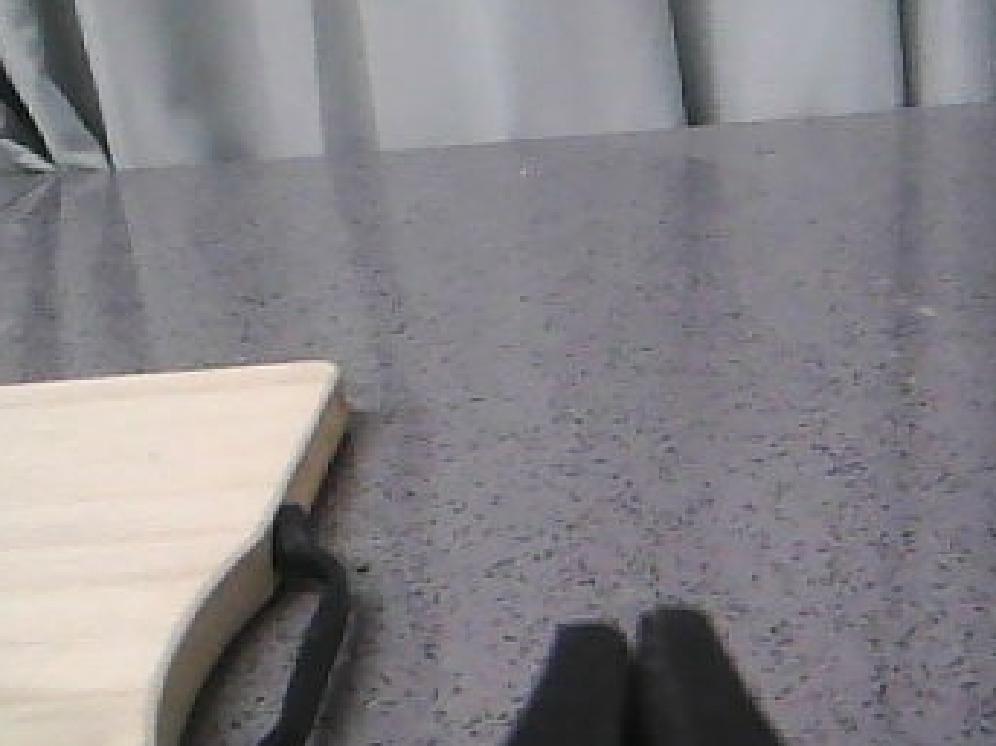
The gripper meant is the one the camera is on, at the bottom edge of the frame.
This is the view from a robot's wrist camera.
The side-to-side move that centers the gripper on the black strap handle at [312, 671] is 0.06 m to the left.
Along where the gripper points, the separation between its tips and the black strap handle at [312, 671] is 0.14 m.
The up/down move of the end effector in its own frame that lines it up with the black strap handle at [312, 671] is 0.09 m down.
